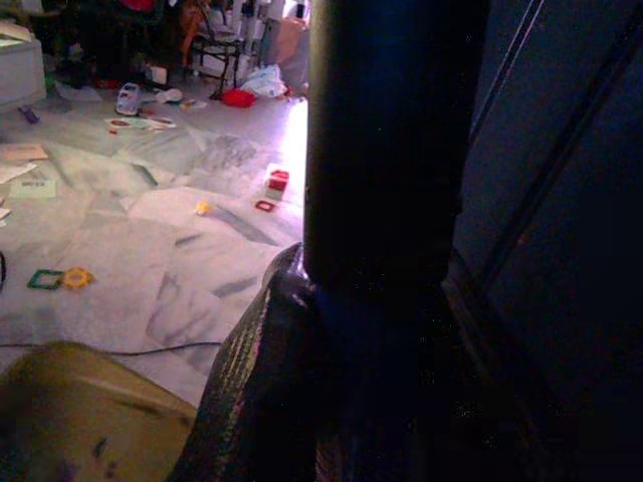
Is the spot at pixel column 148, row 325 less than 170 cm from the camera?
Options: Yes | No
Yes
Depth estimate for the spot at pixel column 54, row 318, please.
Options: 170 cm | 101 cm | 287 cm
101 cm
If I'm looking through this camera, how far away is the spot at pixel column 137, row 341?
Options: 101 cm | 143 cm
101 cm
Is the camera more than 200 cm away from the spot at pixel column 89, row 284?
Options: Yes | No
No
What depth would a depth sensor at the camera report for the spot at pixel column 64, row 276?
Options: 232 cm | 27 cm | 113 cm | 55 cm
113 cm
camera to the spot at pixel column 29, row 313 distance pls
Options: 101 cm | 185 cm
101 cm
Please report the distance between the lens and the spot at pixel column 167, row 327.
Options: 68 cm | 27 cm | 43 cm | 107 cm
107 cm
